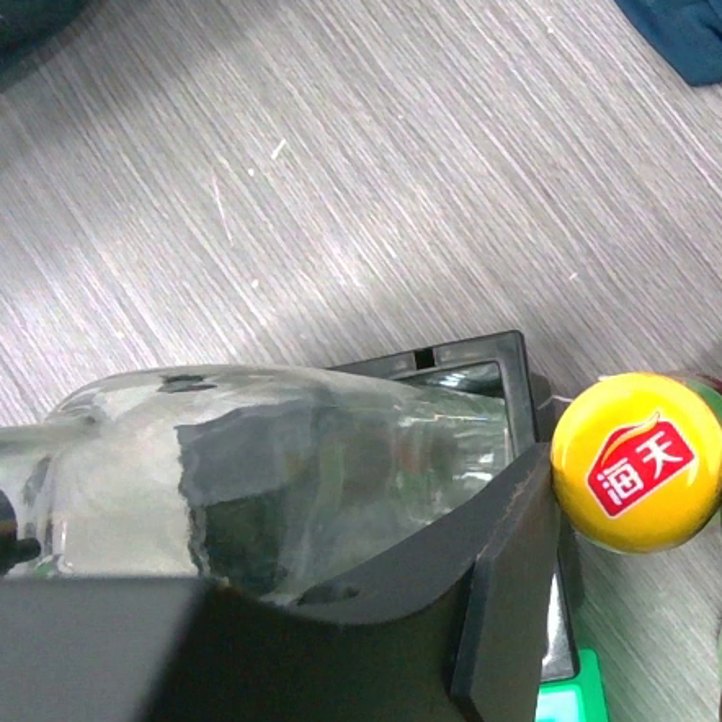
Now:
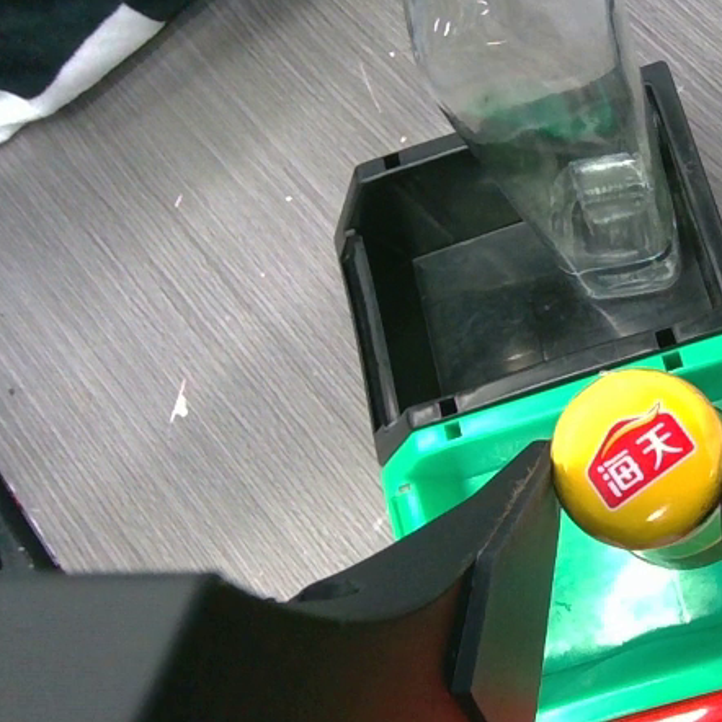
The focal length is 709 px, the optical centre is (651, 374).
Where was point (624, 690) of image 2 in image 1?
out of view
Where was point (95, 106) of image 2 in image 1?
out of view
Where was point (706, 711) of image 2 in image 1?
out of view
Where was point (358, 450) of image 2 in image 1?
hidden
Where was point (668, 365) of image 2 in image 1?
hidden
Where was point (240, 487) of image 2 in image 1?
hidden
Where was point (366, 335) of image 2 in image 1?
hidden
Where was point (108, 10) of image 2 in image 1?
out of view
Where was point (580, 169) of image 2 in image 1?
hidden
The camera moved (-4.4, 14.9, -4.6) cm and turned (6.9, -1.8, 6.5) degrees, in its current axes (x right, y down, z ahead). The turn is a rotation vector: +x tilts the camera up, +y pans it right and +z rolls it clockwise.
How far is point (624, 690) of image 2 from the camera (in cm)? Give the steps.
Same point in image 1: out of view, so can't triangulate
Depth ≈ 24.7 cm
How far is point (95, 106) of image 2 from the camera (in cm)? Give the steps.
Same point in image 1: out of view, so can't triangulate
Depth ≈ 42.4 cm
